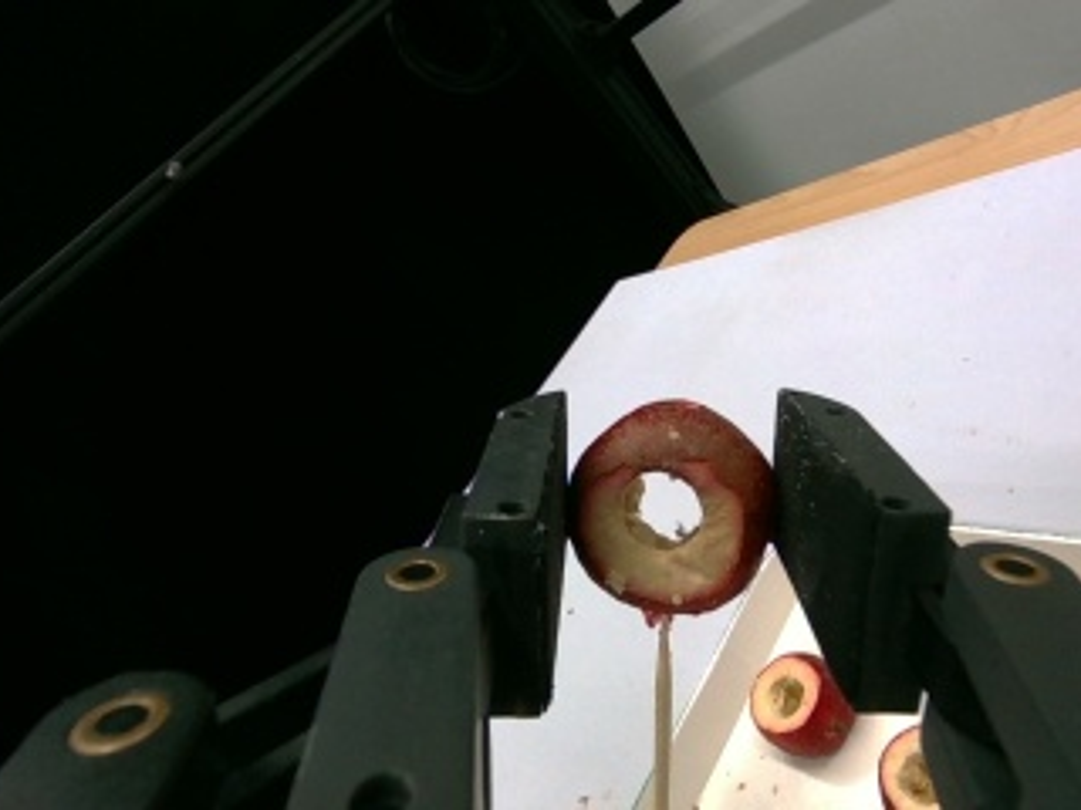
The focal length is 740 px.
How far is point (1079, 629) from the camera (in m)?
0.060
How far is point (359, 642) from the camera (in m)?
0.060
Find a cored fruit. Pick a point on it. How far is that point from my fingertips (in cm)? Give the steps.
Where the fingertips would meet: pixel (668, 447), depth ≈ 11.2 cm
Cored fruit: pixel (802, 717), depth ≈ 21.4 cm
Forward = object depth − fingertip depth = 21.4 − 11.2 = 10.2 cm
Right of the fingertips ≈ 4.7 cm
Down from the fingertips ≈ 8.5 cm
Straight-line distance = √(forward² + right² + down²) = √(10.2² + 4.7² + 8.5²) = 14.1 cm
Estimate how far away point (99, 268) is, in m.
1.083
